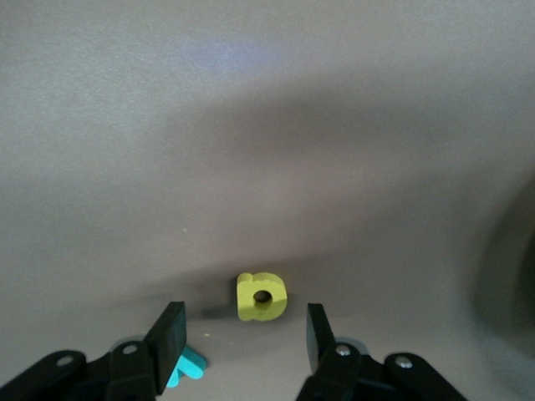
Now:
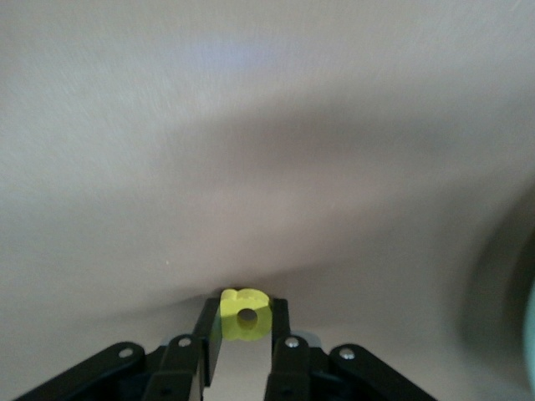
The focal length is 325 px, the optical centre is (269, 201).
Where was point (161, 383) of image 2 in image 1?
on the gripper
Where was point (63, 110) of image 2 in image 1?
[73, 63]
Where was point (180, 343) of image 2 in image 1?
on the gripper
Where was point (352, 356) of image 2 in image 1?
on the gripper
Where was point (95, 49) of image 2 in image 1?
out of view
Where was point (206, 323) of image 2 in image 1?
on the gripper
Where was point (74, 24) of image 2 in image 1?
out of view
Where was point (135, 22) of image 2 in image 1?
out of view
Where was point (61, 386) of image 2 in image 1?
on the gripper
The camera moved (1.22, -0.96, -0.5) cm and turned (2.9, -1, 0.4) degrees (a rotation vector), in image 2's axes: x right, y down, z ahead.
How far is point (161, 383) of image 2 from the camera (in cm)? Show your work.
Same point in image 1: it moves with the camera, so can't triangulate
Estimated depth ≈ 9.0 cm
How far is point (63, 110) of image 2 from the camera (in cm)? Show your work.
Same point in image 1: (73, 63)
Lens distortion: small
Without the rotation = (73, 63) rotated by (-2.9, 1, -0.4) degrees = (84, 85)
Parallax in y = 85 − 110 = -25 px
Pixels from centre = 85 − 201 = -116 px
Depth = (focal length × move down − pixels from centre × move ahead) / parallax = (325 × (-0.96) − (-116) × (-0.5)) / (-25) = (-312 − 58) / (-25) = -370 / (-25) = 14.8 cm
